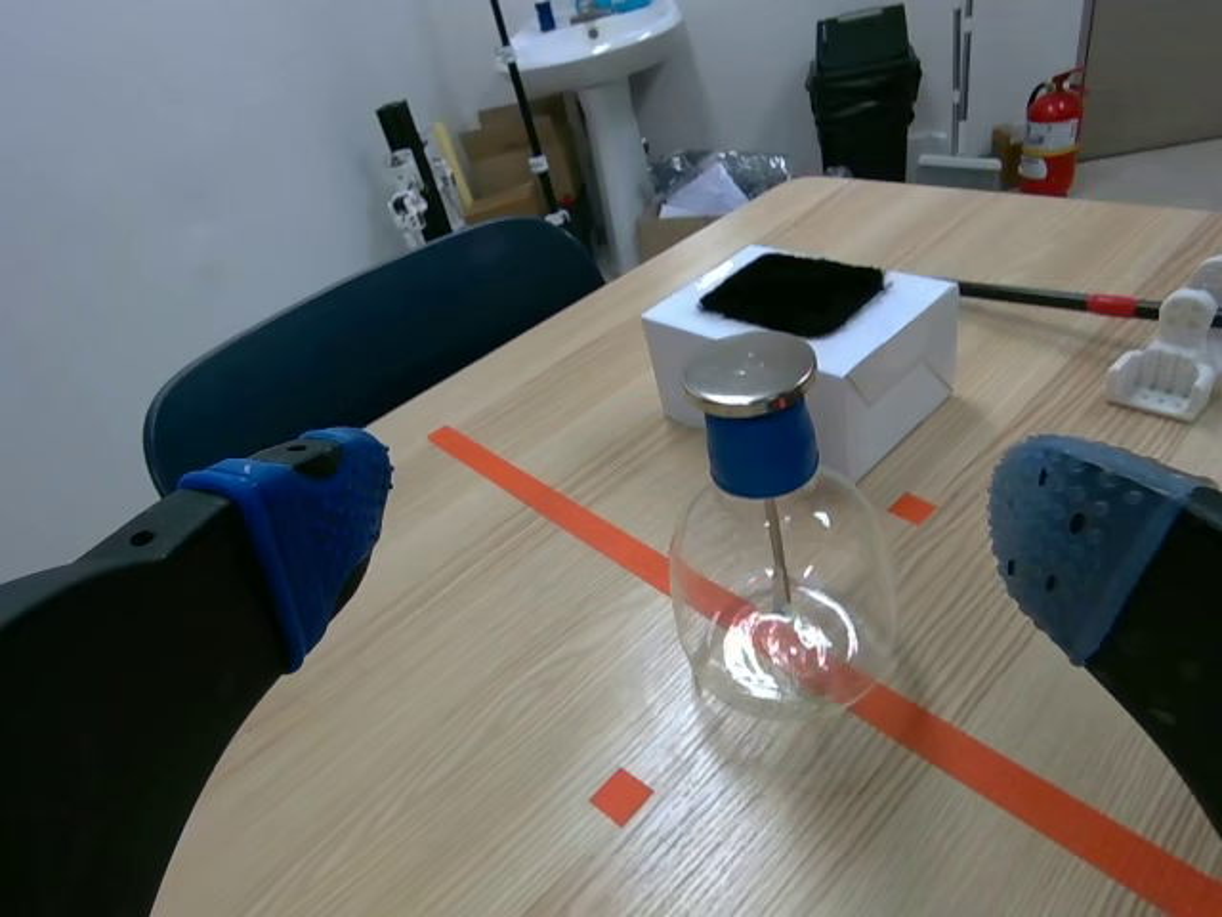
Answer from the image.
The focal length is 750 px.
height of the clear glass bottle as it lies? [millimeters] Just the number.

156

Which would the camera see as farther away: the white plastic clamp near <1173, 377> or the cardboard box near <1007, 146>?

cardboard box

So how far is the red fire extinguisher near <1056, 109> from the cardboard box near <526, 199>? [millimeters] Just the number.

1533

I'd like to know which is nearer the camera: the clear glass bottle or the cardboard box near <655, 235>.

clear glass bottle

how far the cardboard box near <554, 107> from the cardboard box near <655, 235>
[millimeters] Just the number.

571

